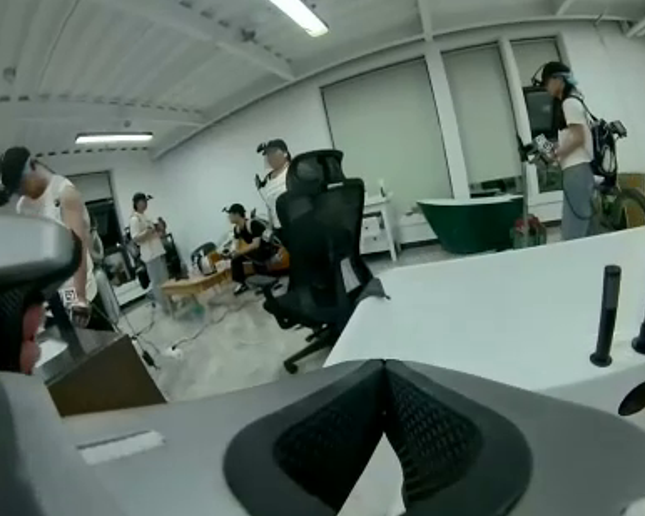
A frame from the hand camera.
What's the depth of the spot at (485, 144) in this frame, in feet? 8.1 ft
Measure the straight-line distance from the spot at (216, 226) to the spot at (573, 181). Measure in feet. 16.0 ft
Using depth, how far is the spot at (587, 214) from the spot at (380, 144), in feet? 8.6 ft
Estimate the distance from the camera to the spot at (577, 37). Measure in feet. 4.5 ft
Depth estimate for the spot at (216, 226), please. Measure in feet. 14.9 ft
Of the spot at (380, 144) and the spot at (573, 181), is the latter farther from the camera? no
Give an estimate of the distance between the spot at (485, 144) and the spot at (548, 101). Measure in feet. 3.6 ft
